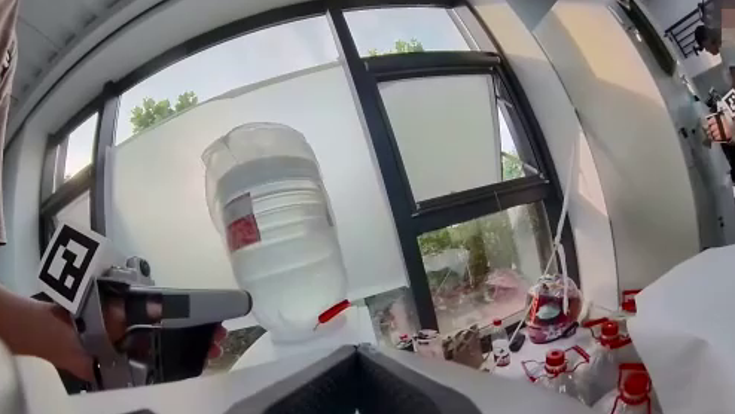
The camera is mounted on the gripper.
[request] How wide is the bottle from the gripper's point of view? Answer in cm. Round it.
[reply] Width-wise, the bottle comes in at 23cm.
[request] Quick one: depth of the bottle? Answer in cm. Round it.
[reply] The estimated depth of the bottle from the camera is 40cm.
